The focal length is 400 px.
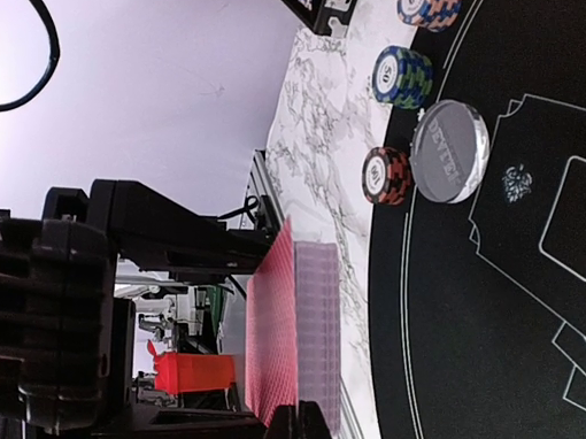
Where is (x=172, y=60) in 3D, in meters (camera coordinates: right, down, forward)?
(-0.186, -0.247, 0.563)

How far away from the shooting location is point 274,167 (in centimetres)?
58.0

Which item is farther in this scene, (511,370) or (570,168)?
(511,370)

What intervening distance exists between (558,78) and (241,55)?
1.703 ft

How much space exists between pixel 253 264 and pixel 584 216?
14.3 cm

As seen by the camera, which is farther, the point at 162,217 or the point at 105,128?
the point at 105,128

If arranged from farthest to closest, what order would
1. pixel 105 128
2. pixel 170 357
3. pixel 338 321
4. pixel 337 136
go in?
pixel 170 357 → pixel 105 128 → pixel 337 136 → pixel 338 321

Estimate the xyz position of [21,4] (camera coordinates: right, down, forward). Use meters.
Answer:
(-0.409, -0.324, 0.438)

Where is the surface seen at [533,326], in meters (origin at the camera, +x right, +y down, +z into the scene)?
(0.111, 0.050, 0.156)

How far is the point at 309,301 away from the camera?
118 millimetres

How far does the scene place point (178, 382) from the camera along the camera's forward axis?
2.417 ft

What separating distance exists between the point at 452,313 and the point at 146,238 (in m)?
0.170

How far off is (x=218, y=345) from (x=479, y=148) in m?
0.897

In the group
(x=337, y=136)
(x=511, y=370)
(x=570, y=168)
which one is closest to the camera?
(x=570, y=168)

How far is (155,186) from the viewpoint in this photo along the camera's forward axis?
0.696 meters

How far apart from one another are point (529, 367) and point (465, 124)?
0.423 feet

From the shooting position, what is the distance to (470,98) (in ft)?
0.668

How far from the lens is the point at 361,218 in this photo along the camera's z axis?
327 mm

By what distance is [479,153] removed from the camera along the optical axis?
0.190 metres

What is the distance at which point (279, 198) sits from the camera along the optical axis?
1.776ft

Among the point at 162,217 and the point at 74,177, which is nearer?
the point at 162,217

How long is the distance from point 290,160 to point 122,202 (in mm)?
389

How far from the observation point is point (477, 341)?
0.623ft
